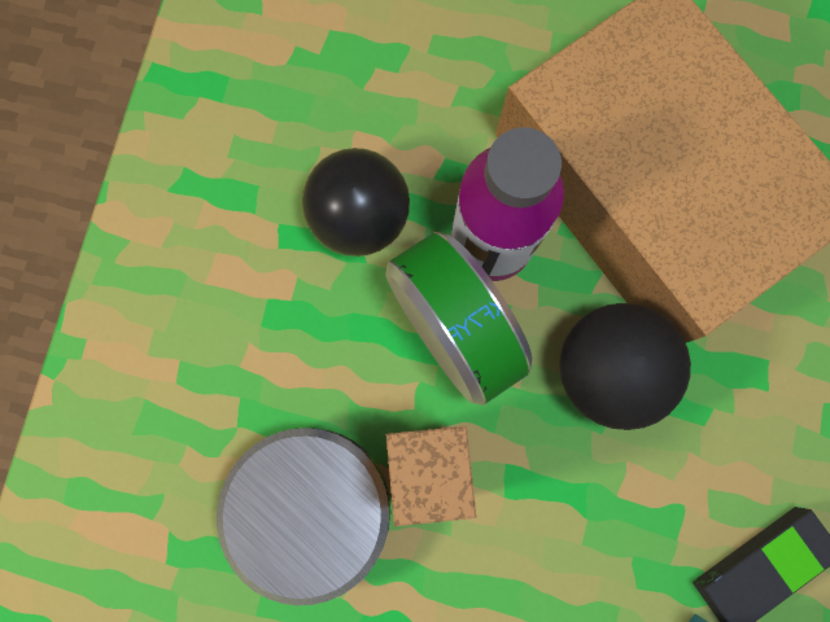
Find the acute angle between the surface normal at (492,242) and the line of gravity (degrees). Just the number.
89
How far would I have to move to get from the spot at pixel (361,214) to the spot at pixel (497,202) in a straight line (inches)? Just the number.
3
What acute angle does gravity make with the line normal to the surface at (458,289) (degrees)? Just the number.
9
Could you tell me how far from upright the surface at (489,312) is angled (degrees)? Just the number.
77
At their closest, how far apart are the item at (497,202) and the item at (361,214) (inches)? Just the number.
1
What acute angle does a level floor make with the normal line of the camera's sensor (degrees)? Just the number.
81
